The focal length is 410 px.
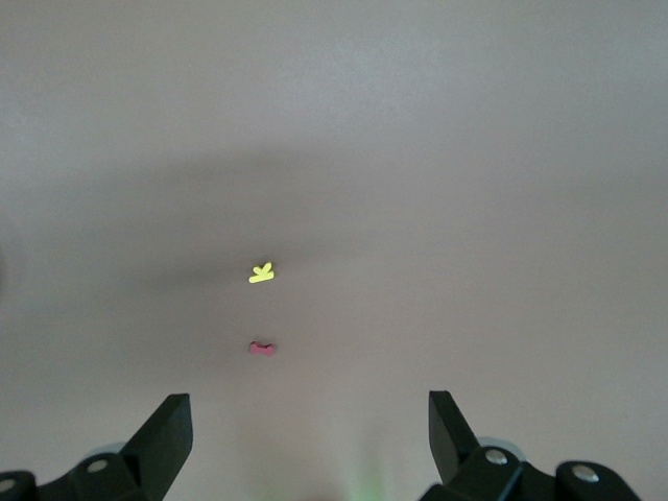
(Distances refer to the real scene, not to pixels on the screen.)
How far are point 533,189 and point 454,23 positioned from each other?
0.767ft

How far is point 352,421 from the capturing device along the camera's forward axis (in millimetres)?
632

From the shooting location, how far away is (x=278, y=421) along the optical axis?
2.031 feet

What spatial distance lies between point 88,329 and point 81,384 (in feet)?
0.299

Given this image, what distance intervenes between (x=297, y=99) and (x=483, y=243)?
0.312 meters

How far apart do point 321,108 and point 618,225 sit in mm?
447

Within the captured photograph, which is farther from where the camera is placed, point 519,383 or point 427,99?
point 519,383

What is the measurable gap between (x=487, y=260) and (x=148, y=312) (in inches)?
18.63

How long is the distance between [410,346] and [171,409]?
0.499 m

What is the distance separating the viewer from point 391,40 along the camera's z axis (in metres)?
0.467

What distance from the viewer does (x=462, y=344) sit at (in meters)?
0.606

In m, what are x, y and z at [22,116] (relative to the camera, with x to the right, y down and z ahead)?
(-0.359, -0.155, 0.458)

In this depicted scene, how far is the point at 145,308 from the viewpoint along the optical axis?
54.3 cm

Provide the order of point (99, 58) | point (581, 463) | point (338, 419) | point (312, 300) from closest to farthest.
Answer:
1. point (581, 463)
2. point (99, 58)
3. point (312, 300)
4. point (338, 419)

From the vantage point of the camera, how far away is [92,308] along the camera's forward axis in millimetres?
537

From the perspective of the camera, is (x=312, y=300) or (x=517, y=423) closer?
(x=312, y=300)

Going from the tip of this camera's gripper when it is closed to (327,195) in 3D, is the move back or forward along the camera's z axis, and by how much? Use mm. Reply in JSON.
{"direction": "forward", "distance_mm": 354}

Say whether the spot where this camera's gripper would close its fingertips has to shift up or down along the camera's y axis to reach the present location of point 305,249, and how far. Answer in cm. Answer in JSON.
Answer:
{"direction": "up", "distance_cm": 6.3}

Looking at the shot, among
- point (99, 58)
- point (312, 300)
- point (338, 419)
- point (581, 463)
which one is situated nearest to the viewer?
point (581, 463)

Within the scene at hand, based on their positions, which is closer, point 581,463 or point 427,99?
point 581,463

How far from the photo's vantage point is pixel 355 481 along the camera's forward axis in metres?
0.672

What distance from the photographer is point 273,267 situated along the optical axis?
54.1 centimetres

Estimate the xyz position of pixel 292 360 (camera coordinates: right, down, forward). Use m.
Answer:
(-0.063, 0.158, 0.589)

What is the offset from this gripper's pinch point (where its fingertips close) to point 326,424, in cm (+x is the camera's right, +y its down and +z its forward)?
(-0.5, 20.9, 46.6)

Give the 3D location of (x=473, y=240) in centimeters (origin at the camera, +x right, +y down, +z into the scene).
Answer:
(18.9, -1.6, 55.5)

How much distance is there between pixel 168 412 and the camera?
5.25 inches

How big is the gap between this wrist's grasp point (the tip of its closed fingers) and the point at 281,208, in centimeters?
37.7
